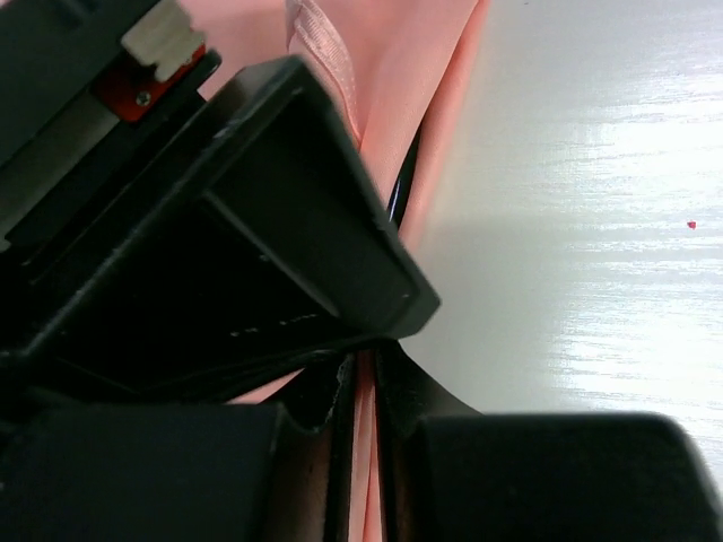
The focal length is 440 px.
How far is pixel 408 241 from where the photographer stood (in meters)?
0.145

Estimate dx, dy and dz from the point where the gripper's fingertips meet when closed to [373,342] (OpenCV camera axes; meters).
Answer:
(0.003, -0.002, -0.042)

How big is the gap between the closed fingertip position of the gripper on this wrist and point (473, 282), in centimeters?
4.0

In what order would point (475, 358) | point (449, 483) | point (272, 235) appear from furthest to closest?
point (475, 358) → point (272, 235) → point (449, 483)

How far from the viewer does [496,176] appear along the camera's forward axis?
0.448 feet

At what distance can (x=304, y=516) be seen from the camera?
0.039m

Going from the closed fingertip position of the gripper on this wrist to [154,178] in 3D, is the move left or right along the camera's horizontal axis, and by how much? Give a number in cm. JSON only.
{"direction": "left", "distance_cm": 2.7}

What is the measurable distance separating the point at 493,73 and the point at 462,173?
0.031m

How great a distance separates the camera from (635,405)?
0.131 m

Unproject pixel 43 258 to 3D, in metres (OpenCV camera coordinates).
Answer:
(-0.043, -0.002, 0.059)

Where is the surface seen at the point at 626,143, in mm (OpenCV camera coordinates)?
(73, -36, 123)

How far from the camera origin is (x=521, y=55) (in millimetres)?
130

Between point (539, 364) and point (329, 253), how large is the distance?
91 mm

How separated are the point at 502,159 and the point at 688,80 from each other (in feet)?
0.167

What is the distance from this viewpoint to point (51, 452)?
0.032 meters

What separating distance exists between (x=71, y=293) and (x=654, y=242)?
0.451 feet

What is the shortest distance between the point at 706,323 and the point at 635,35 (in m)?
0.082

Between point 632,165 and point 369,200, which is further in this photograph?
point 632,165

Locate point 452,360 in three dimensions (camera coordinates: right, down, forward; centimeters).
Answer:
(2.8, 2.9, 14.9)

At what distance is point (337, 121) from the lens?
0.213 feet

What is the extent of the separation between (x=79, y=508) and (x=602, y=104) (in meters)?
0.143

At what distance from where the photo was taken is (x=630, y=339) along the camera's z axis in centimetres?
13.0

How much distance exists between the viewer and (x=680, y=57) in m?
0.117

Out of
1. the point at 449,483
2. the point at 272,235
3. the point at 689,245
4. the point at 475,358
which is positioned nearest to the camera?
the point at 449,483

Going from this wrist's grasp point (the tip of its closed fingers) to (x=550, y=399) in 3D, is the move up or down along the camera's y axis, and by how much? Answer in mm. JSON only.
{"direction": "down", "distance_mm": 21}

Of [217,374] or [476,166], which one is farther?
[476,166]
